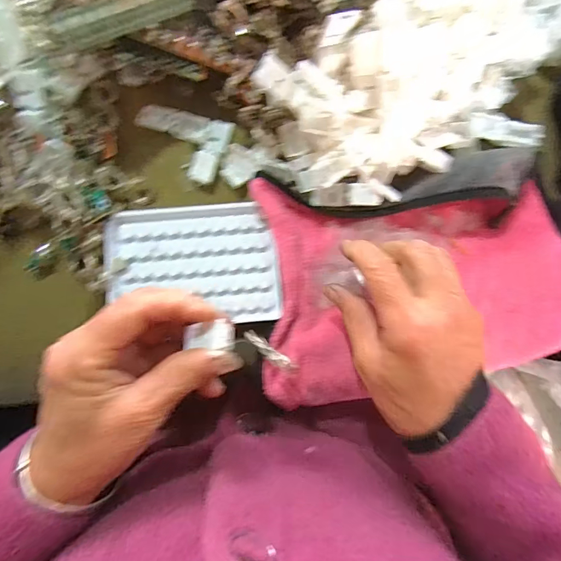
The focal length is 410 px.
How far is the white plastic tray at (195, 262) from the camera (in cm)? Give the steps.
Opposite edges: (104, 265), (279, 265)
Physical size ≈ 14.0 cm
Apparent size = 279 − 104 = 175 px
Distance from the camera = focal length × physical size ÷ apparent size = 410 × 14.0 ÷ 175 = 32.8 cm
